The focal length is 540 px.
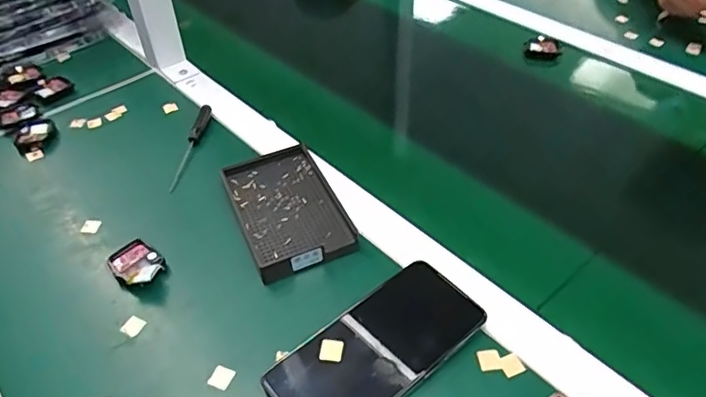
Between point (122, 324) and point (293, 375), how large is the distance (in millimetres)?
154

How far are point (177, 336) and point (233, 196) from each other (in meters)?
0.14

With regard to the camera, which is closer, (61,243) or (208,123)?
(61,243)

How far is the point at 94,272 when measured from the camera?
1.556 ft

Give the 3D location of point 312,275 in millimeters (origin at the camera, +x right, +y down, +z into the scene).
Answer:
(-36, 67, 471)

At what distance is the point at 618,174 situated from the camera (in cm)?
79.4

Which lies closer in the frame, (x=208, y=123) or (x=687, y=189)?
(x=208, y=123)

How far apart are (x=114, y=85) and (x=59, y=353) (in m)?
0.38

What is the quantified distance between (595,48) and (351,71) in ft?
3.61

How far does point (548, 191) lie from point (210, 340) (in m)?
0.58

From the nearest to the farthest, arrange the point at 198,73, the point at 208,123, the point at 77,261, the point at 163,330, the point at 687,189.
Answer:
the point at 163,330 → the point at 77,261 → the point at 208,123 → the point at 198,73 → the point at 687,189

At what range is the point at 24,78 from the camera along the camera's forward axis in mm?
691

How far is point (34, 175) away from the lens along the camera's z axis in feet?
1.87

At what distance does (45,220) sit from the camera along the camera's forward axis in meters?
0.53

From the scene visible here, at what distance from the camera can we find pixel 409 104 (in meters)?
1.06

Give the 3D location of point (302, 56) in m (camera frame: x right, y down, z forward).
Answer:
(-0.161, -0.457, 1.744)

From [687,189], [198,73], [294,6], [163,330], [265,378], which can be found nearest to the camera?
[265,378]

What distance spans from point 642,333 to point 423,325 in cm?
18.9

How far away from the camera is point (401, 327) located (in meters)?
0.41

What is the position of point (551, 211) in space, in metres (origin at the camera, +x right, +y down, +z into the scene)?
(0.303, 0.020, 0.826)

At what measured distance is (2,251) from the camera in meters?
0.51

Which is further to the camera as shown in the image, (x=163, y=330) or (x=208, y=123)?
(x=208, y=123)

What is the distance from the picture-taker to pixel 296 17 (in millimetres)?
1656
